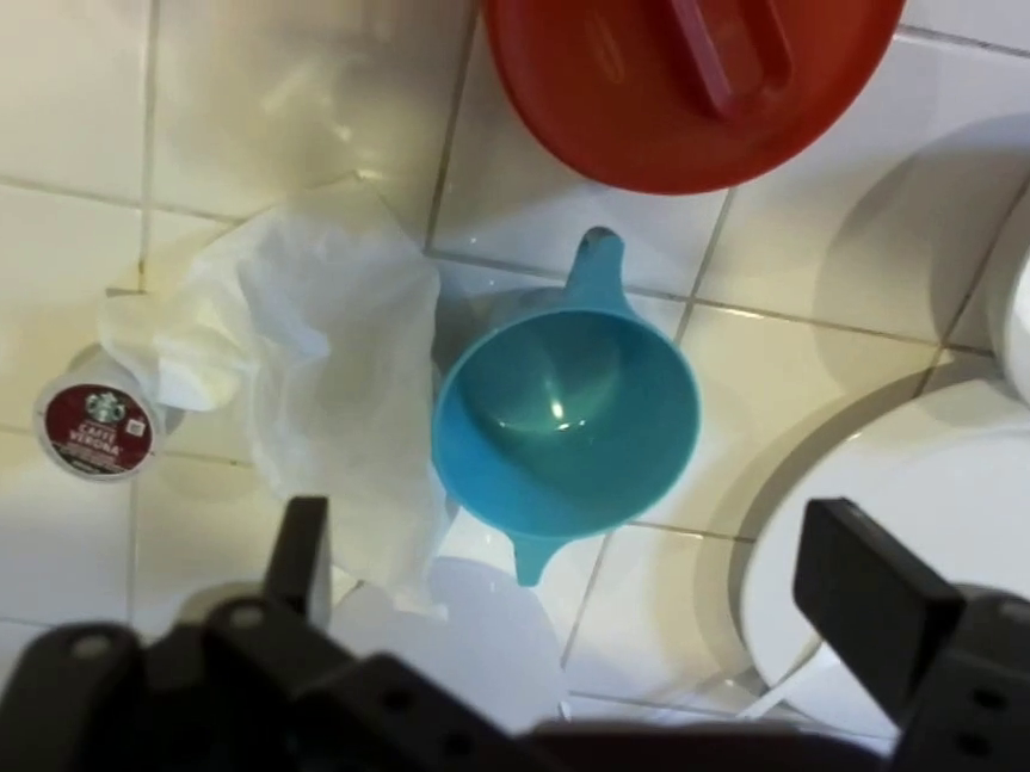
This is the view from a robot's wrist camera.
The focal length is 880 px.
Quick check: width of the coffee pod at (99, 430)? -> 4.6 cm.
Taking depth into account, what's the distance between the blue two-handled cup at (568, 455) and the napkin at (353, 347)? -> 10.2 cm.
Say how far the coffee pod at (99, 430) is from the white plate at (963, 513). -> 38.0 cm.
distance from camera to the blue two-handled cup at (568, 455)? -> 37.2 cm.
